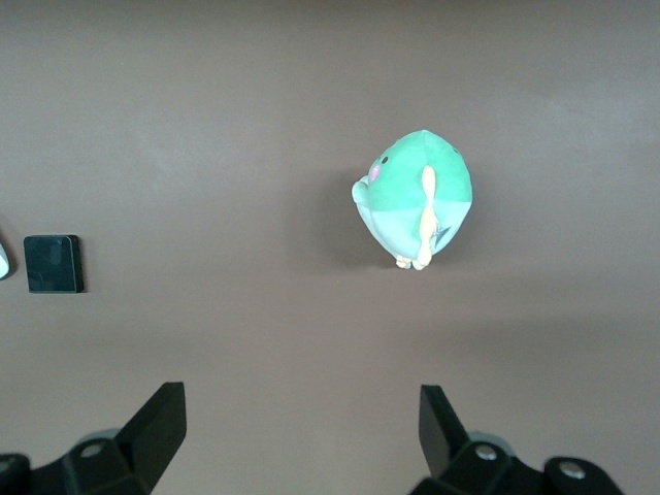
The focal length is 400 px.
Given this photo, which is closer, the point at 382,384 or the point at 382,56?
the point at 382,56

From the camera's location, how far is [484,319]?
55.7cm

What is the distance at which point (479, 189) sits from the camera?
1.760 ft

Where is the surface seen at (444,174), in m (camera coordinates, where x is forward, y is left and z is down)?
(0.365, -0.103, -0.068)

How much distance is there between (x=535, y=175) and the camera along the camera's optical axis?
53.0 cm

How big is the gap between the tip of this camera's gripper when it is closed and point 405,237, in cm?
24.6

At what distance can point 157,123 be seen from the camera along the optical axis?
0.55 m

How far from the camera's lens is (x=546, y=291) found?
54.7cm

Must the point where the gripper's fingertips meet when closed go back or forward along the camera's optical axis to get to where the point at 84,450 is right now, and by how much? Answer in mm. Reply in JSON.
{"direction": "back", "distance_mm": 57}

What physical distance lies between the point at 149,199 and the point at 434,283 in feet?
1.38

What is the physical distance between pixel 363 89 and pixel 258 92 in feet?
0.46

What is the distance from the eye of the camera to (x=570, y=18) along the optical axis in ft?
1.65

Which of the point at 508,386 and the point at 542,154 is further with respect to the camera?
the point at 508,386

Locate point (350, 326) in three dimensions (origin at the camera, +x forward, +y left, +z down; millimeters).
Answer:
(570, -25, 110)

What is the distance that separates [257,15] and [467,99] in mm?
299

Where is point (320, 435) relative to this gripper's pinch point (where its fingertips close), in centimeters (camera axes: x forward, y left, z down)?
(43.0, 0.8, 21.9)

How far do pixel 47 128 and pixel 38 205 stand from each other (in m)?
0.11

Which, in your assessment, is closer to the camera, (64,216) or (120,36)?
(120,36)

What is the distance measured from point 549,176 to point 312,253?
0.33 m

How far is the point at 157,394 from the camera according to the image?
5.42 inches

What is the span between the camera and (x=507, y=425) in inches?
22.57

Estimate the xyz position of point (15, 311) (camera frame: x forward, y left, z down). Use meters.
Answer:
(0.597, 0.479, 0.095)

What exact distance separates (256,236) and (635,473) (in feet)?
2.10

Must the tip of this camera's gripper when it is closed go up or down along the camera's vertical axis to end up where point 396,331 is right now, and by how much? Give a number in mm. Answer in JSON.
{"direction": "down", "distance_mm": 57}

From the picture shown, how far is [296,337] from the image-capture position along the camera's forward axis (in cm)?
57.7
